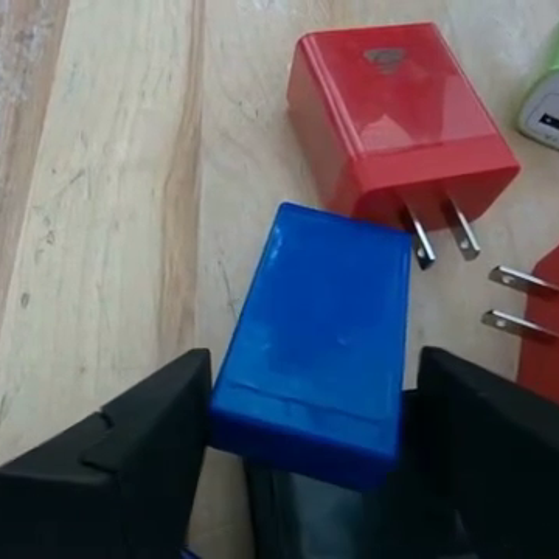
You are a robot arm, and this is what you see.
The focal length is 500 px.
the glossy smooth blue plastic block at 305,401 breadth (inches) = 1.3
the shiny red plug at 412,162 distance from viewpoint (inches) = 4.8
the shiny red plug at 412,162 span (inches) = 2.8
the shiny red plug at 412,162 grip opening (inches) = 1.9
